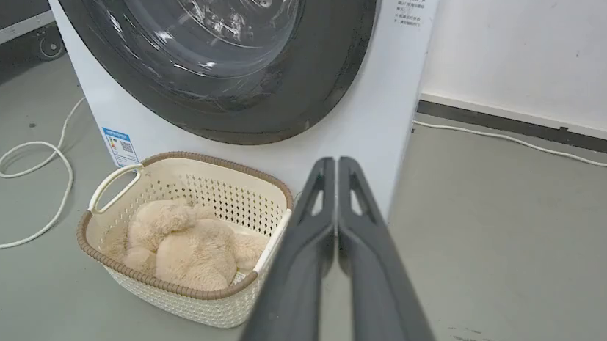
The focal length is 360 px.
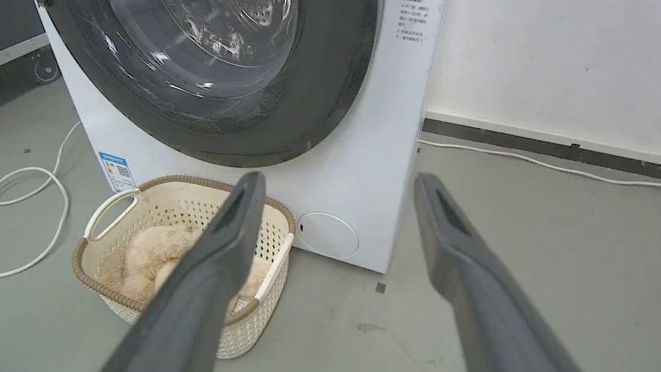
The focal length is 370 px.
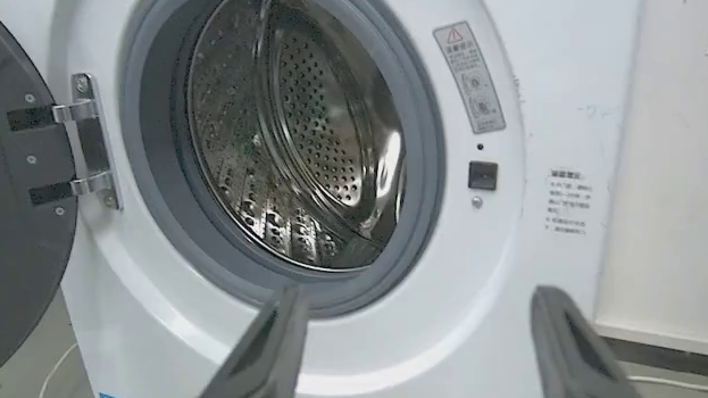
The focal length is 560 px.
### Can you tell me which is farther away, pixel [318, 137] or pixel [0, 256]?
pixel [318, 137]

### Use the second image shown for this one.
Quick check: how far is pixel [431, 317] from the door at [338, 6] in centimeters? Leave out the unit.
52.7

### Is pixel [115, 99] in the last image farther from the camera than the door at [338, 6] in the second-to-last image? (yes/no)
Yes.

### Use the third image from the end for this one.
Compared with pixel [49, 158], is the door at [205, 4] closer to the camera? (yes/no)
Yes.

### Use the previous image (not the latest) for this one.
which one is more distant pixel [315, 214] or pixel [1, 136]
pixel [1, 136]

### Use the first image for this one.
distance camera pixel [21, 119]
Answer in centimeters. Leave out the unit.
104.4

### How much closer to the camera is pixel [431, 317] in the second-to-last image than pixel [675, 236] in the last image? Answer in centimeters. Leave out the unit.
20.4

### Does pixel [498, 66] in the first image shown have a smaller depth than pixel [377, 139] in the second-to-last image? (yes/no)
No.

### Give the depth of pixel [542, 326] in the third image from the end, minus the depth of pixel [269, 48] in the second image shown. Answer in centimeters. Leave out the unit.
9.4

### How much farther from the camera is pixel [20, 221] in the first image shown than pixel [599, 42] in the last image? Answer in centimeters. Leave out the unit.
41.1

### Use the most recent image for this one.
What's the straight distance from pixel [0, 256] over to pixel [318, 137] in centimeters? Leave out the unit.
44.8

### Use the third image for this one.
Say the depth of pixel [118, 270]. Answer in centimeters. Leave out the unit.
64.6

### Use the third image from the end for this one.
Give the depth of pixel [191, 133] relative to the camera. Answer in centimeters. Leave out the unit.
59.6

